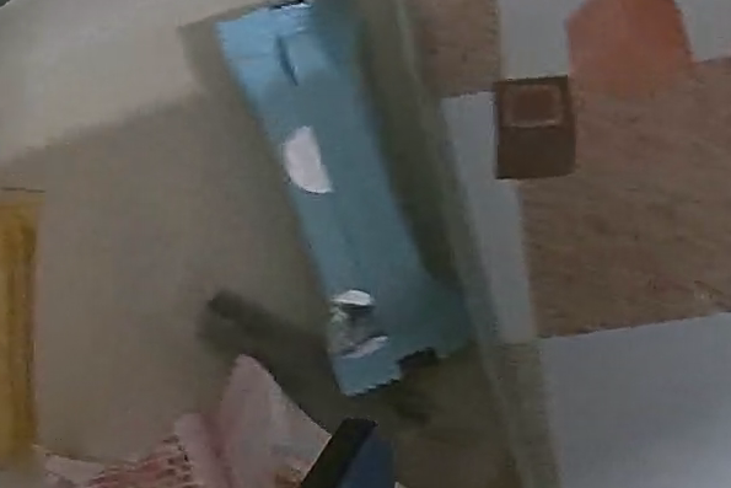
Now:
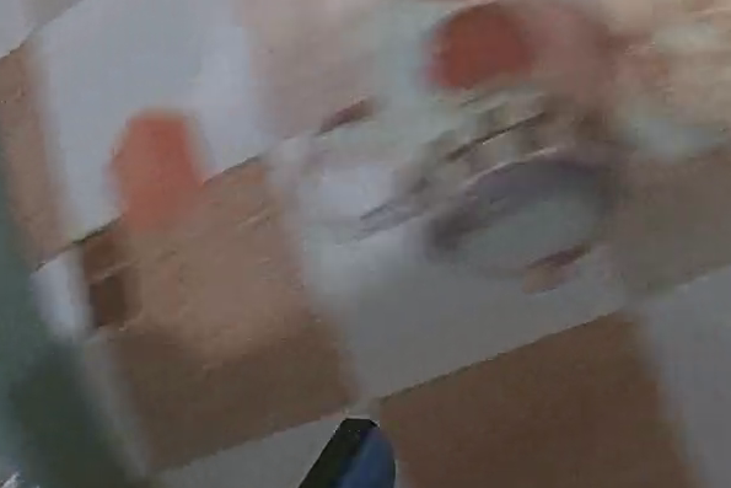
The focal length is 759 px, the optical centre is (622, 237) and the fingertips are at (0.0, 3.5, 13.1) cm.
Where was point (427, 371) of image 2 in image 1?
out of view
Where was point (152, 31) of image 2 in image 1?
out of view
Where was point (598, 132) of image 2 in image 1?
out of view
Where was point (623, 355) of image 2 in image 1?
out of view
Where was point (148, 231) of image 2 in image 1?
[606, 94]
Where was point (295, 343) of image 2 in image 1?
out of view
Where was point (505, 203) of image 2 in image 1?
out of view
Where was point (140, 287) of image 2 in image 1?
[579, 145]
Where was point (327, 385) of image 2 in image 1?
out of view
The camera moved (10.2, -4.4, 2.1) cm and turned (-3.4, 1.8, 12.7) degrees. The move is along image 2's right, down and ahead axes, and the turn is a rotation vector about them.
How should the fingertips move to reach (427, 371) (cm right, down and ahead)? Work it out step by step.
Same point in image 1: out of view, so can't triangulate
Estimated depth ≈ 17.0 cm
Right of the camera ≈ -4.5 cm
Down from the camera ≈ 3.1 cm
Offset = (right, down, depth) - fingertips = (-4.5, 3.1, 17.0) - (0.0, 3.5, 13.1) = (-4.5, -0.4, 3.9) cm
Between the fingers? no
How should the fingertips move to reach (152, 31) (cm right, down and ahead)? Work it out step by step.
Same point in image 1: out of view, so can't triangulate
Estimated depth ≈ 16.4 cm
Right of the camera ≈ -12.2 cm
Down from the camera ≈ -5.3 cm
Offset = (right, down, depth) - fingertips = (-12.2, -5.3, 16.4) - (0.0, 3.5, 13.1) = (-12.2, -8.8, 3.3) cm
Between the fingers? no
